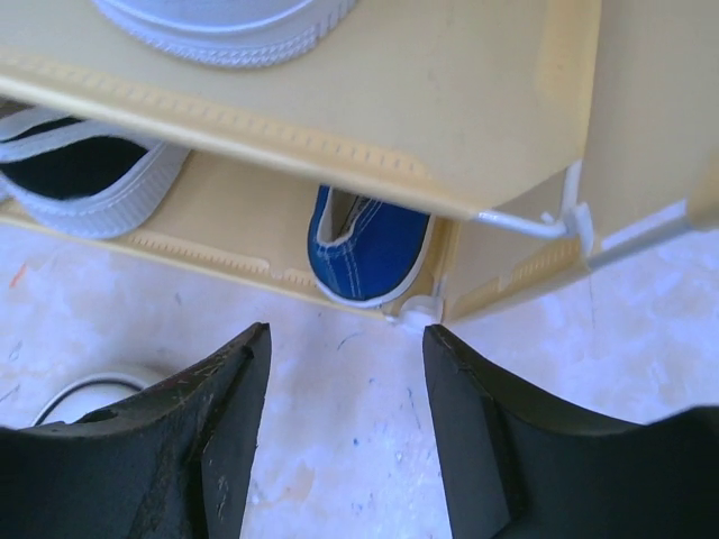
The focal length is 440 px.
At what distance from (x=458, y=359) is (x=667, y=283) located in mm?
263

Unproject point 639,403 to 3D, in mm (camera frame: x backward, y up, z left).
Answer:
(-274, -82, -177)

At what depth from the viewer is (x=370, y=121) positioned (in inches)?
4.61

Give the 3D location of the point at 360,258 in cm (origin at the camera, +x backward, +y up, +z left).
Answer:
(-20.3, 0.7, 0.0)

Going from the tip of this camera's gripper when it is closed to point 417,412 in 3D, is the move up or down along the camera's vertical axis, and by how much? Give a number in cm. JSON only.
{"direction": "down", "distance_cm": 6.2}

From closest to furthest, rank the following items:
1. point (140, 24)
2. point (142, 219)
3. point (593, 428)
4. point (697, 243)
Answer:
point (593, 428), point (140, 24), point (142, 219), point (697, 243)

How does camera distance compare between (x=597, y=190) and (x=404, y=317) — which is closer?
(x=597, y=190)

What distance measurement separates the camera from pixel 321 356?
0.855ft

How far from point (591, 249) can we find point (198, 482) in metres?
0.103

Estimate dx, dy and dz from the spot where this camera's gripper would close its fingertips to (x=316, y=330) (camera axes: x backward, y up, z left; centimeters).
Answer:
(-11.5, -1.4, 2.2)

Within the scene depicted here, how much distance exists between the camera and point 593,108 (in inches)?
4.91

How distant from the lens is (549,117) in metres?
0.123

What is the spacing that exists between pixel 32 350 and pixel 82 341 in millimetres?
27

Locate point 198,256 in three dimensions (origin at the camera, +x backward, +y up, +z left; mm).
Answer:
(-263, 10, 97)

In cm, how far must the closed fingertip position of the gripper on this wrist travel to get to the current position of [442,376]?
3.9

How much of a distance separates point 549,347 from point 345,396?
0.132 m

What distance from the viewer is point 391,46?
0.406ft

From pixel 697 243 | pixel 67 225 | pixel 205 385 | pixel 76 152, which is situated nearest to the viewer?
pixel 205 385

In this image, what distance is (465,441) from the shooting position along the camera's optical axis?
0.099m

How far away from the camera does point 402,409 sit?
258 millimetres

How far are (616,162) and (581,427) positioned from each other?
73 mm

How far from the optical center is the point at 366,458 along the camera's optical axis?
0.818 feet

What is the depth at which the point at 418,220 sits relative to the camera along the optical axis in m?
0.236

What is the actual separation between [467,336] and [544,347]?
0.050 m

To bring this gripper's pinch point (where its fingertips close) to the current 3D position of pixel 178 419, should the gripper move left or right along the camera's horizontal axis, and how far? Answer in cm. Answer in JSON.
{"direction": "left", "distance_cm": 2.6}

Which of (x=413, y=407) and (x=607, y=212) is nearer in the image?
(x=607, y=212)
